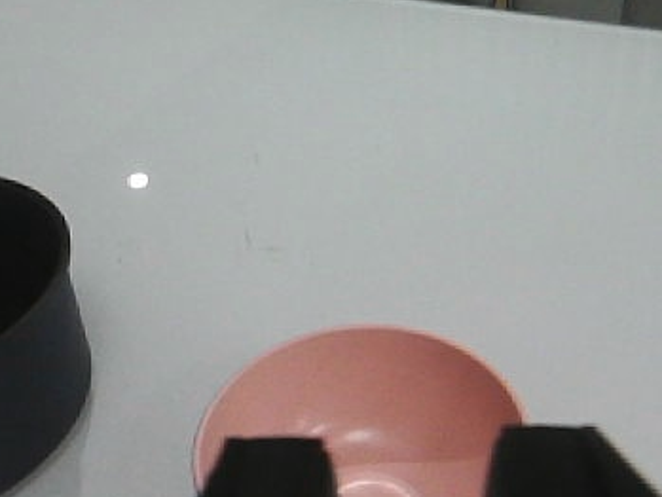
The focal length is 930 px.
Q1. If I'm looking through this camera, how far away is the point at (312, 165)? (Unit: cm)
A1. 65.4 cm

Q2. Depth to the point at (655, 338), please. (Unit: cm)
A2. 49.4 cm

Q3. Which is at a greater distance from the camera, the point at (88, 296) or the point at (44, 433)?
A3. the point at (88, 296)

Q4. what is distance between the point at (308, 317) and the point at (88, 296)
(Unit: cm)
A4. 12.9 cm

